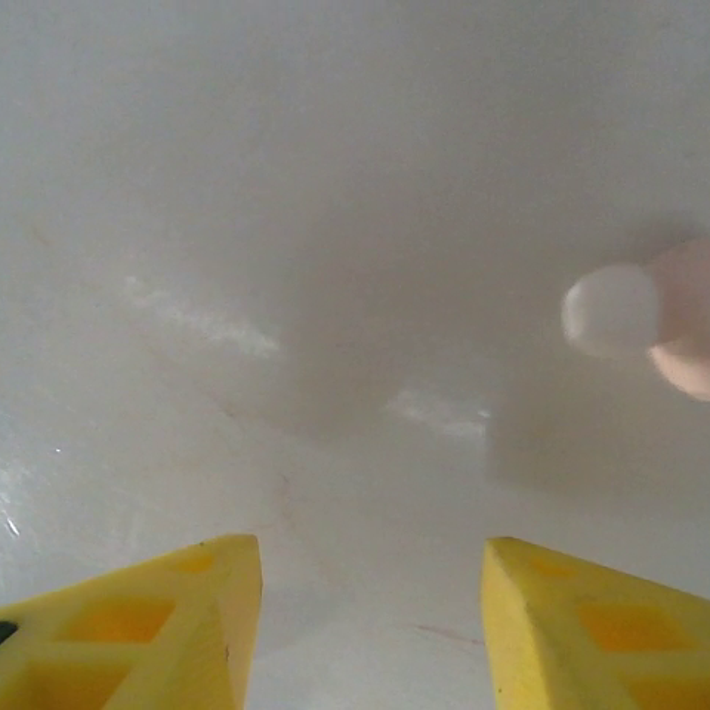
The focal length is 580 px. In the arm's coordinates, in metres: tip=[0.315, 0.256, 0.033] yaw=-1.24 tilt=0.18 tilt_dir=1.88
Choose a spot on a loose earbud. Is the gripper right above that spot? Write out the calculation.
Loose earbud: pixel (684, 327)
Going straight down, the gripper lands at: (387, 494)
Gap right in the image ≈ 0.043 m
Gap up in the image ≈ 0.038 m
Image right, in the arm's axes = (cos(yaw), sin(yaw)) = (cos(-1.24), sin(-1.24)) = (0.325, -0.946)
Image up, in the arm's axes = (-sin(yaw), cos(yaw)) = (0.946, 0.325)
Move = gap right × image right + gap up × image up = 0.043 × (0.325, -0.946) + 0.038 × (0.946, 0.325) = (0.050, -0.028) m
Goal = tip + move = (0.315, 0.256) + (0.050, -0.028) = (0.365, 0.228) m
Length of the move = √(0.050² + (-0.028)²) = 0.057 m
Lined up (within 0.02 m)? 0.057 ≥ 0.02, so no
